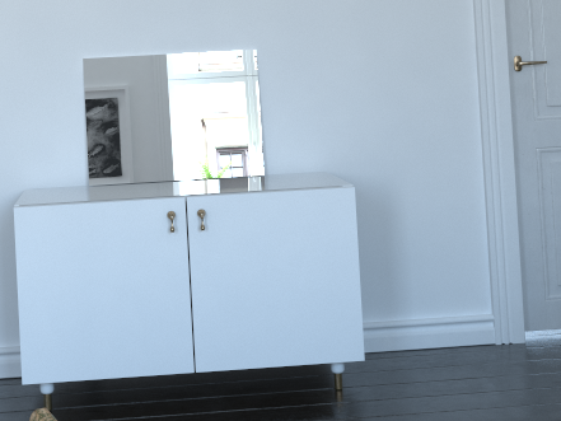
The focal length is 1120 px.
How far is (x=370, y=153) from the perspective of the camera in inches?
181

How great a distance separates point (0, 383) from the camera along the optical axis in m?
4.42

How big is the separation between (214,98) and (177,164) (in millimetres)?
301

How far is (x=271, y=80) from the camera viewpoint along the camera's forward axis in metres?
4.51

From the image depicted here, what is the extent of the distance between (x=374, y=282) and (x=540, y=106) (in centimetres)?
101

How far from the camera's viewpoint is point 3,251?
4434 mm

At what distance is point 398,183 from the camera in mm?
4638

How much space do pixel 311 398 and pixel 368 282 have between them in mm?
712

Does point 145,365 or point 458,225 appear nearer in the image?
point 145,365

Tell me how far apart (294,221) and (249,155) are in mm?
557

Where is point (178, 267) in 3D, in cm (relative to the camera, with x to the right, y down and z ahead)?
(-36, 20, 398)

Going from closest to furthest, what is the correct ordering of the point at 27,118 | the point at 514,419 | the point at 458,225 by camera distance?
the point at 514,419 → the point at 27,118 → the point at 458,225

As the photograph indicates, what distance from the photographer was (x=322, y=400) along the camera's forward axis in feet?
13.4

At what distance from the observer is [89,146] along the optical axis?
439 cm

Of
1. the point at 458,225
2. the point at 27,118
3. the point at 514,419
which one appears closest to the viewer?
the point at 514,419

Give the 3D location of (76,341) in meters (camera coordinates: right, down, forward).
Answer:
(-0.71, 0.45, 3.96)

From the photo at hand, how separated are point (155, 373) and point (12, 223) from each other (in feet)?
2.97

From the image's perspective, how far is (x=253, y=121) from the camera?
4485mm

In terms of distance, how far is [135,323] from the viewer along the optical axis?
13.1ft

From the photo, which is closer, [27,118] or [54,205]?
[54,205]

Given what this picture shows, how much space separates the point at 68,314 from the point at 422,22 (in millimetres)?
1845

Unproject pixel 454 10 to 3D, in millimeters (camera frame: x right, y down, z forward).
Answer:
(713, -814, 4585)
